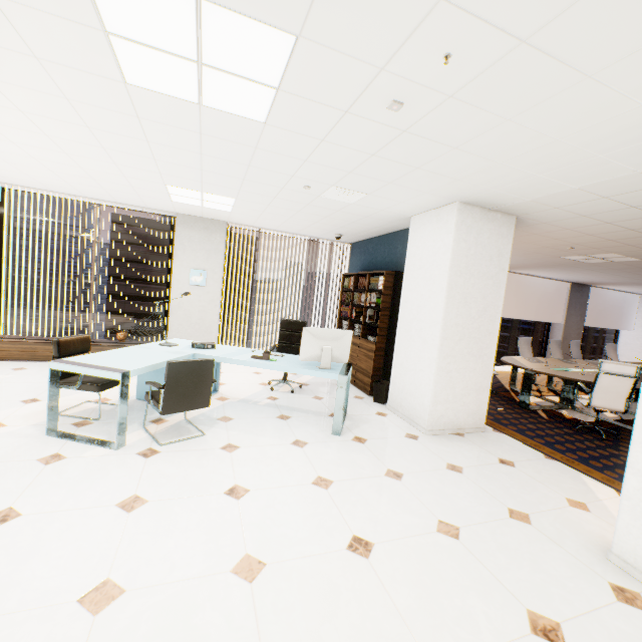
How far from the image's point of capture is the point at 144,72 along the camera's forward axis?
6.98ft

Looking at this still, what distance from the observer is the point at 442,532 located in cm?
241

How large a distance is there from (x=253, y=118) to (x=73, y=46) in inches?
45.0

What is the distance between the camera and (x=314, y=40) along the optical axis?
171 cm

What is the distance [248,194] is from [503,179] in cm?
323

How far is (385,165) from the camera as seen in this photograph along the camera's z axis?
10.4 ft

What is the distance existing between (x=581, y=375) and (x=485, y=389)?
2627 mm

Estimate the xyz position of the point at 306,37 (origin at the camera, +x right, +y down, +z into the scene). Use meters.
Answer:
(-0.08, -1.49, 1.69)

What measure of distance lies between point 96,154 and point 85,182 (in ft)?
5.18

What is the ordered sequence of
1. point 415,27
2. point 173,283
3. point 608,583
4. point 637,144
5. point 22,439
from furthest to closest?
point 173,283, point 22,439, point 637,144, point 608,583, point 415,27

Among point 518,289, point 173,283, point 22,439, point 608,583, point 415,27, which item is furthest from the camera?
point 518,289

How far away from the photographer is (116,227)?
54.2 metres

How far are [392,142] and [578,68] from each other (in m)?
1.27

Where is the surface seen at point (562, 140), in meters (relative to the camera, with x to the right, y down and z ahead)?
(1.81, -1.35, 2.40)

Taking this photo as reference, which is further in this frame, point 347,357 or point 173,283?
point 173,283

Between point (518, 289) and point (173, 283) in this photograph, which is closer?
point (173, 283)

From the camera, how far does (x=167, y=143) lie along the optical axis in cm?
322

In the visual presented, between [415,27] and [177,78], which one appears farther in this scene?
[177,78]

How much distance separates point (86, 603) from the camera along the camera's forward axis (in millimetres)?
1617

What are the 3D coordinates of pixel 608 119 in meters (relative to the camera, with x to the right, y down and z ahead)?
(1.88, -1.32, 2.10)

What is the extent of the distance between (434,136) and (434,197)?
4.80ft

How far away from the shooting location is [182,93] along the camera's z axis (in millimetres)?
2324

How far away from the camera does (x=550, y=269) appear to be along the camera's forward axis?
8492 mm
